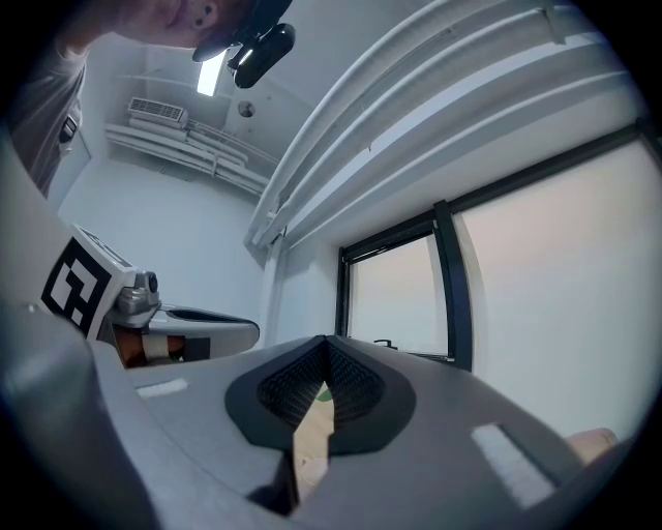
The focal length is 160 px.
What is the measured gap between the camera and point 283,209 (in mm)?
1252

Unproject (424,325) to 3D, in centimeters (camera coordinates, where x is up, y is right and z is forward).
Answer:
(-34.3, 51.0, 75.7)

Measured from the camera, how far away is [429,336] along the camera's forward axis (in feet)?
2.348

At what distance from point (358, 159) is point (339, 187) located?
25.4 centimetres

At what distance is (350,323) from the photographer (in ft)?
3.916

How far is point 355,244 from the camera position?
4.372 feet

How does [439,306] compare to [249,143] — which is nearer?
[439,306]

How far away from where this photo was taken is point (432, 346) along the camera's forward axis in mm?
687

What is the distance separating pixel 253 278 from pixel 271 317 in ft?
1.937

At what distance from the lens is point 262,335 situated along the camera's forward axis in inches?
53.97

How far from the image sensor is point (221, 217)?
1.729 m

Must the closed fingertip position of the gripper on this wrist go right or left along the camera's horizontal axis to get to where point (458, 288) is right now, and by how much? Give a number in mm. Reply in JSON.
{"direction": "right", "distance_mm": 595}

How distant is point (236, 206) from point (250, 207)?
203 mm

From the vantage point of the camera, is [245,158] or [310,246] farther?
[245,158]

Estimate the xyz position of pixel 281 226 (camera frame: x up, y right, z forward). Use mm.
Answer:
(355, -478, 1431)

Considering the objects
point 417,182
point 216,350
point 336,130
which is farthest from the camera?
point 336,130

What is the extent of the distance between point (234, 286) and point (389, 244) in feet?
5.659

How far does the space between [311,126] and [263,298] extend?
58.45 inches

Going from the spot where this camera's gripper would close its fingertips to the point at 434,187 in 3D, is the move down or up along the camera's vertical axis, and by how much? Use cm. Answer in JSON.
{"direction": "up", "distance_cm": 44.6}

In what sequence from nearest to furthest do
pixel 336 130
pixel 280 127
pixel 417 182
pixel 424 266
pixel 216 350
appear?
pixel 216 350
pixel 417 182
pixel 424 266
pixel 336 130
pixel 280 127

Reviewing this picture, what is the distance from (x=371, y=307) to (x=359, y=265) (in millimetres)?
364

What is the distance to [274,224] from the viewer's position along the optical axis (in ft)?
4.714

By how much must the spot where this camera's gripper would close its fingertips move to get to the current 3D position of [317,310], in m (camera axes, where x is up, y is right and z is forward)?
(-0.301, -0.107, 1.047)

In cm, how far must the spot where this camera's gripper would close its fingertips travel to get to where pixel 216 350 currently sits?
9.7

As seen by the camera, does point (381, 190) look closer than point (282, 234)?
Yes

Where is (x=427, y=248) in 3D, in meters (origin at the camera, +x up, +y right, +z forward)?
(0.086, 0.566, 0.840)

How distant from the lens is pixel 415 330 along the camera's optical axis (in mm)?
791
